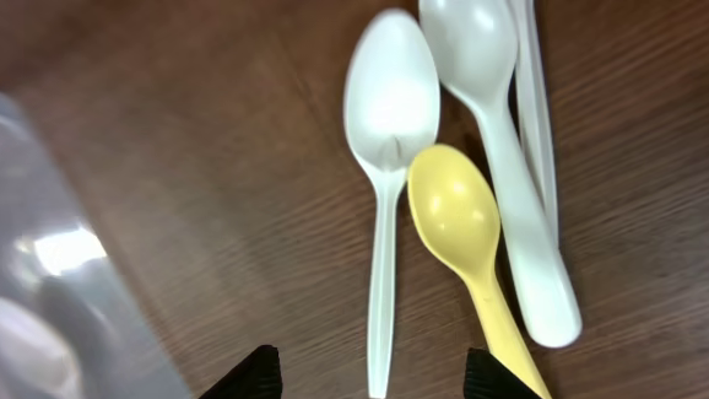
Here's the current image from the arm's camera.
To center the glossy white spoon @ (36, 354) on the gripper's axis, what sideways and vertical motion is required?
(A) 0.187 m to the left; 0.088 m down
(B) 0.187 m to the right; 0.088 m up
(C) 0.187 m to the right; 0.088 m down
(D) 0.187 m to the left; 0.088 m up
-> A
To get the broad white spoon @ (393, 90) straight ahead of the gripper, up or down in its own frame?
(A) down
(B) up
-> B
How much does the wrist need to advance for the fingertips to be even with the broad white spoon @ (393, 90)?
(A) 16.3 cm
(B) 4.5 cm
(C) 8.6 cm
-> C
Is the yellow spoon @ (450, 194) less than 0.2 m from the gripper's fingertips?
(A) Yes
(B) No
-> A
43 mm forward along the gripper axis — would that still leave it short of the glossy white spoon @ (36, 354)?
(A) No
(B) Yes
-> B
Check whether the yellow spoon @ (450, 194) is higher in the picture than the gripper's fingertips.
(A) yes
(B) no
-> A
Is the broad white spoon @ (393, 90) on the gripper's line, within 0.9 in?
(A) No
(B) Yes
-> A
